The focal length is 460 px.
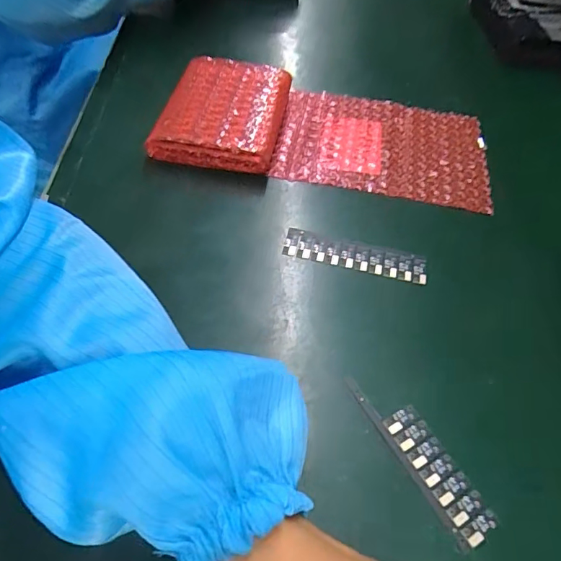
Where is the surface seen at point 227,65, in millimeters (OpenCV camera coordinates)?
(-47, -192, 404)

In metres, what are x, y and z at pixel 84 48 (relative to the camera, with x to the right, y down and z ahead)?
(-0.255, -0.302, 0.587)

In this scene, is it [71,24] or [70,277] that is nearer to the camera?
[70,277]

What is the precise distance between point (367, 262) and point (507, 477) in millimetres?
151

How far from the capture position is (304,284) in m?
0.306

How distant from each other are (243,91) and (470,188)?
0.674 feet

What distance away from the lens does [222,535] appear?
0.152m

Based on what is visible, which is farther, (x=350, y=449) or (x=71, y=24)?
(x=71, y=24)

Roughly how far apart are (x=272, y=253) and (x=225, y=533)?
0.639ft

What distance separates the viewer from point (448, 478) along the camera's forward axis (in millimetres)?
242

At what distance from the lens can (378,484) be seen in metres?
0.242

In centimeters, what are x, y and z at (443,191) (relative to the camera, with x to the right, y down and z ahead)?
(13.1, -7.1, 36.5)

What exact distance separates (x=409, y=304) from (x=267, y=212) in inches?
4.81

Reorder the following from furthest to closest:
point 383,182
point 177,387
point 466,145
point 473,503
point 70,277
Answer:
point 466,145 > point 383,182 > point 473,503 > point 70,277 > point 177,387

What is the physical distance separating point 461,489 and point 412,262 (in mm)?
146

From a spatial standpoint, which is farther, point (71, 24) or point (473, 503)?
point (71, 24)

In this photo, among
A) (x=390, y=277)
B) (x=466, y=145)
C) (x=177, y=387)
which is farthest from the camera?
(x=466, y=145)

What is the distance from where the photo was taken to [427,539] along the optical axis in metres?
0.227

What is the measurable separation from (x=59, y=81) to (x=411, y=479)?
2.112 ft

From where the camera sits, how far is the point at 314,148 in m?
0.384

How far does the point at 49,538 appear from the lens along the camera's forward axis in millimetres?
221

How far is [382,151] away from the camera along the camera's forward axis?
1.267 feet

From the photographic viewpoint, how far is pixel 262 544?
155 millimetres
